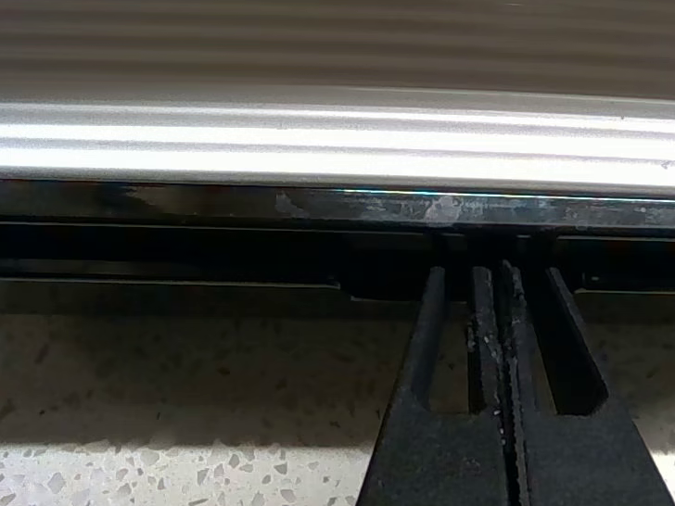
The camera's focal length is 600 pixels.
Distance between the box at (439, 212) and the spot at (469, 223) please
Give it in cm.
approx. 0.6 centimeters
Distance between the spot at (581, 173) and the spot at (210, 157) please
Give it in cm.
approx. 6.5 centimeters
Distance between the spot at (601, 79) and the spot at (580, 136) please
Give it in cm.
approx. 1.2 centimeters
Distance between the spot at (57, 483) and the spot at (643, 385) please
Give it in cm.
approx. 15.3 centimeters
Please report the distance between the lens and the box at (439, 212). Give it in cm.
approx. 10.1 centimeters
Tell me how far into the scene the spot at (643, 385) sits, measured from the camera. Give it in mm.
approx. 153 millimeters
